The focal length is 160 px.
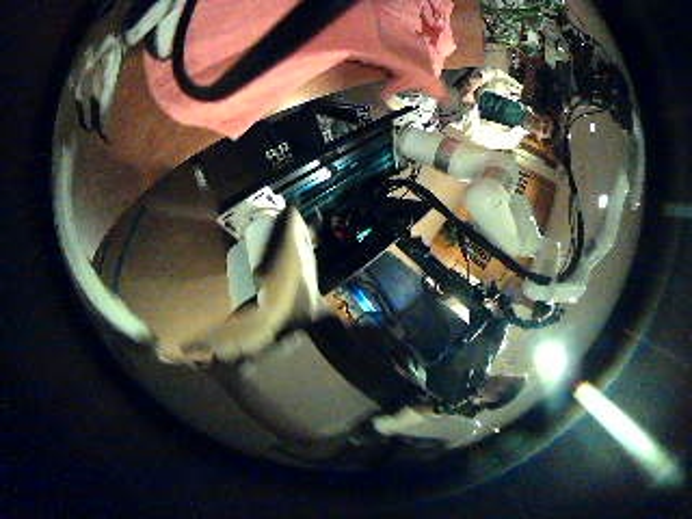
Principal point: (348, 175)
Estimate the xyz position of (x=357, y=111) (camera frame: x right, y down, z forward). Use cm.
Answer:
(2.4, -16.3, 40.2)

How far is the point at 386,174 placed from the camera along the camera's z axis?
494 mm

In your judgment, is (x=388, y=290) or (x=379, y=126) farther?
(x=388, y=290)

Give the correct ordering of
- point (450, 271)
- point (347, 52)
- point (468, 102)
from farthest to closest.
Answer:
point (468, 102) > point (450, 271) > point (347, 52)

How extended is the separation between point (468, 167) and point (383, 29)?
1.070 feet

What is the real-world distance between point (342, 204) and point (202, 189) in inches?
35.86

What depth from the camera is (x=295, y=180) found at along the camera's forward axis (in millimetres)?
342

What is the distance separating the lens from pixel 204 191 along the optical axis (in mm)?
773

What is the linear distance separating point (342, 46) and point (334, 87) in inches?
2.75

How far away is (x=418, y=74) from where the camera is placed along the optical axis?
0.259m

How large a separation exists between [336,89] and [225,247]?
137.0 cm

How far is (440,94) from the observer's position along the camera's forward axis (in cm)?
31.2

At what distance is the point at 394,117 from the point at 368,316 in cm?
74.7

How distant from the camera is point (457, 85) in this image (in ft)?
2.531

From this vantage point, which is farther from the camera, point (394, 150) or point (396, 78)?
point (394, 150)

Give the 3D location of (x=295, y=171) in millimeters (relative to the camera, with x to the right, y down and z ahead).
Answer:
(-109, -7, 325)

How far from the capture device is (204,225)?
83.8cm

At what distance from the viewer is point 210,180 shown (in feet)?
2.543

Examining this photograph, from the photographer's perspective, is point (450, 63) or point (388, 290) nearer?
point (450, 63)

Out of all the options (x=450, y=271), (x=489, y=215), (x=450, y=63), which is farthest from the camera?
(x=450, y=271)

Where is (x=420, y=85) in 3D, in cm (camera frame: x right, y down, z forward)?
(14.5, -18.1, 28.7)

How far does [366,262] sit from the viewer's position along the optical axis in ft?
1.051

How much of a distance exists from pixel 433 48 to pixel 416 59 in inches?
4.80
